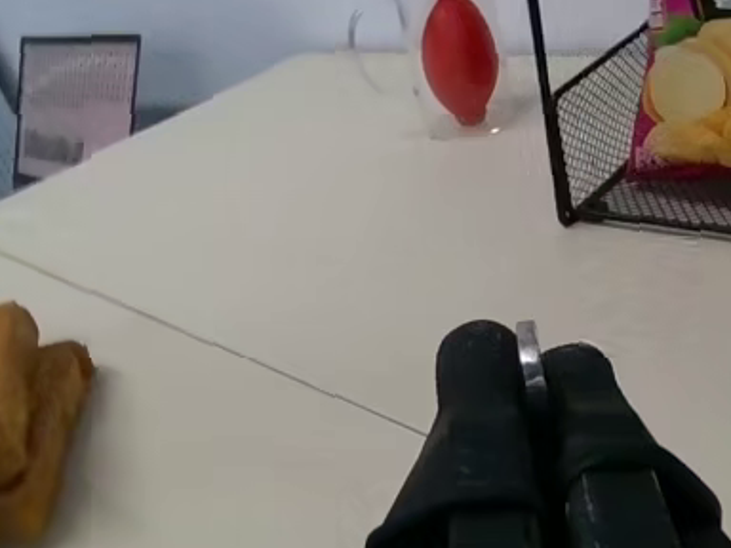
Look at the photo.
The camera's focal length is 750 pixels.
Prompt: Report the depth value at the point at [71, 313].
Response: Around 434 mm.

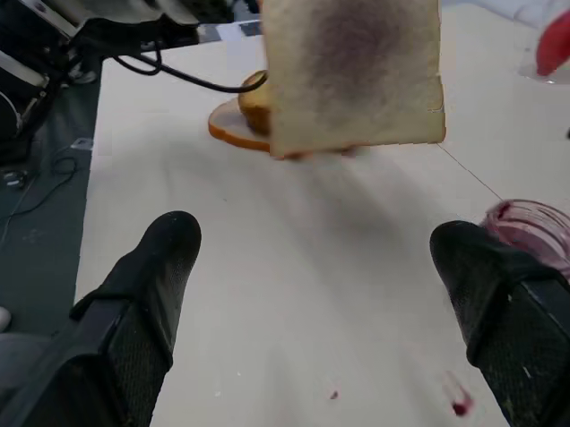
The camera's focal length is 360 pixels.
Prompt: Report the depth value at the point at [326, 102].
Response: Around 224 mm.

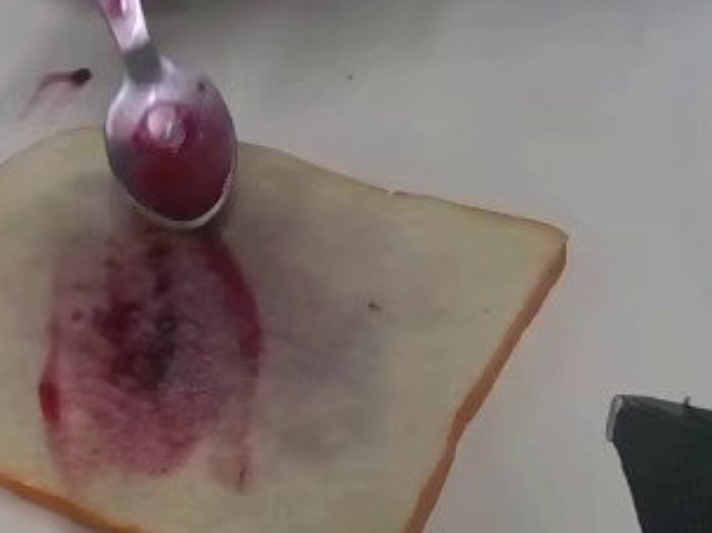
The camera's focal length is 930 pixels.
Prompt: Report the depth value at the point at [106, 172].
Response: Around 226 mm.

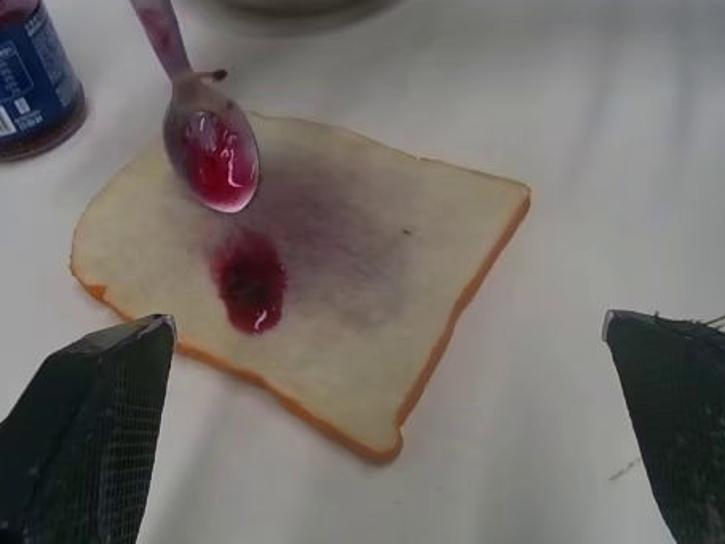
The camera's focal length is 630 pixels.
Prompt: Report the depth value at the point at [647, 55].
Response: Around 277 mm.

